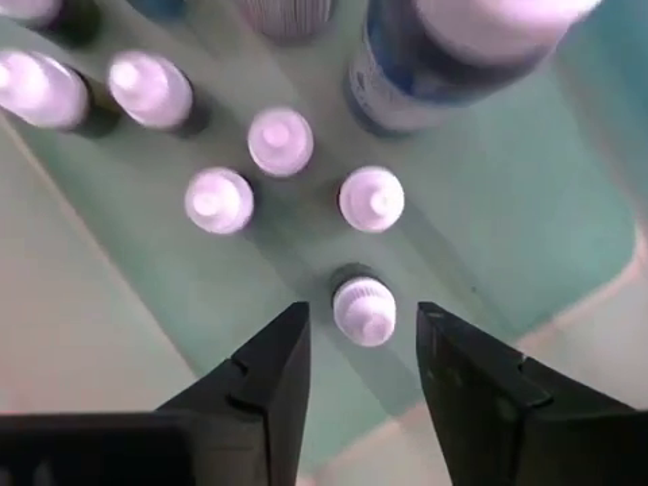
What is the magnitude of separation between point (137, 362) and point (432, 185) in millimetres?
126

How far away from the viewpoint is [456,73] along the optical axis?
72 mm

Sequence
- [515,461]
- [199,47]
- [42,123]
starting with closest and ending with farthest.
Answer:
[515,461], [42,123], [199,47]

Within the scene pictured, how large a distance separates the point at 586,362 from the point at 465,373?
12.2 cm

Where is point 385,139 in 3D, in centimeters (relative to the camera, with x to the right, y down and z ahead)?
(2.2, -3.7, 15.5)

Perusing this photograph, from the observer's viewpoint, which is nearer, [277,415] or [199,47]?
[277,415]

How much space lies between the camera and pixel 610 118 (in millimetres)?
156

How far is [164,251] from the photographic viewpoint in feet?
0.51

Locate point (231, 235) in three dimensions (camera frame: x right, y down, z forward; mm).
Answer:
(-33, -3, 157)

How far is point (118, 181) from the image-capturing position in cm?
15.3

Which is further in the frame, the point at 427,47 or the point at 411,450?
the point at 411,450

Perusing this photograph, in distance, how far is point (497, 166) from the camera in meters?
0.16

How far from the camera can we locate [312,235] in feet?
0.52

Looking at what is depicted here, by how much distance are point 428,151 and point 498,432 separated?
0.365 ft

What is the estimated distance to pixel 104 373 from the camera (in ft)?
0.53

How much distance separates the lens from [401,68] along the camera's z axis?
0.265 ft

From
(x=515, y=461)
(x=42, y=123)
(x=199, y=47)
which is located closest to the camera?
(x=515, y=461)

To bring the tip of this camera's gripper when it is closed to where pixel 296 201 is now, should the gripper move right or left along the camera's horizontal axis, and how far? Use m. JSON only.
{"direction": "left", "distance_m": 0.021}

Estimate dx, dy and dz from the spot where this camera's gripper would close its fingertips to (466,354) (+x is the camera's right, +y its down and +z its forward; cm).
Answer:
(1.3, 0.0, -3.5)

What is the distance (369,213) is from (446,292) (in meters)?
0.06

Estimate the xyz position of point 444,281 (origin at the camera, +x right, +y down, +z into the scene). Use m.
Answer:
(0.045, 0.014, 0.162)

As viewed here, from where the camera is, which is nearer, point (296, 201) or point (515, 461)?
point (515, 461)

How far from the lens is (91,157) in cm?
15.2

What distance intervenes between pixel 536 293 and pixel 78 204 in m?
0.17

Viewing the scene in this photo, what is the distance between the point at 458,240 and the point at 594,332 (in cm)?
6.4

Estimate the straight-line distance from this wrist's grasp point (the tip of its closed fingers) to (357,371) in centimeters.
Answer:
6.2

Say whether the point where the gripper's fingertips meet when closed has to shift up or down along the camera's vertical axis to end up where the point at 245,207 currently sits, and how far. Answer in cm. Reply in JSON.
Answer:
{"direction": "up", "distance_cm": 2.9}
